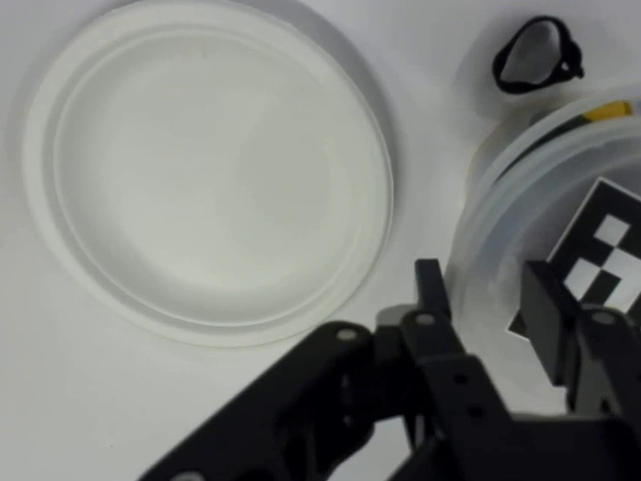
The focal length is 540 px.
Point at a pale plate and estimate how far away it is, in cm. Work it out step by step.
Position in the image: (205, 170)
Opposite edges: (30, 98), (383, 245)
Apparent size = sqrt((383 - 30)^2 + (245 - 98)^2) = 382 px
True size: about 14.8 cm
Depth = focal length * true size / apparent size = 540 * 14.8 / 382 = 20.9 cm
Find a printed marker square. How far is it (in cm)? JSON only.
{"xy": [628, 273], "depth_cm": 17.0}
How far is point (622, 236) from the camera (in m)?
0.17
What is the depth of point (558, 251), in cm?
16.9
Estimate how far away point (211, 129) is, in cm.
21.9
